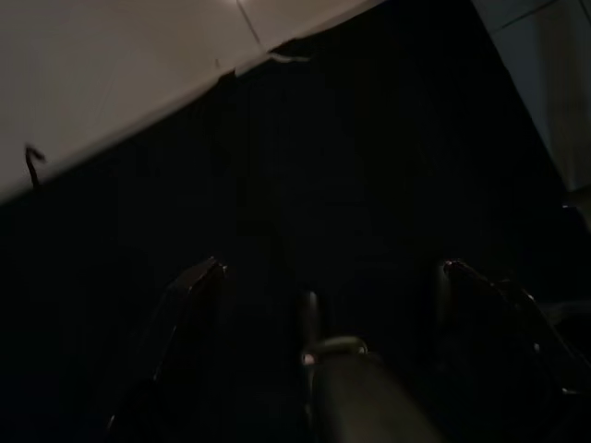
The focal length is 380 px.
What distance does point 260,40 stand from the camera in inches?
27.10

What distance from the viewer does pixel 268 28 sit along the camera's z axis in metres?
0.690

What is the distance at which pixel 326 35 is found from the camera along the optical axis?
0.717 meters

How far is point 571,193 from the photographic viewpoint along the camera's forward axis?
799 millimetres

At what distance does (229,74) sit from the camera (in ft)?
2.242

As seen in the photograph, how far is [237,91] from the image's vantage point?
0.688 m

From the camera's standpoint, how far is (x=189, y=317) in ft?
0.274

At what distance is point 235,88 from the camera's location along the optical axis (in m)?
0.687

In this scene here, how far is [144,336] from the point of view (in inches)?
3.13

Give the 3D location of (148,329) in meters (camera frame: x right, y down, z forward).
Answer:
(-0.032, 0.024, 0.081)
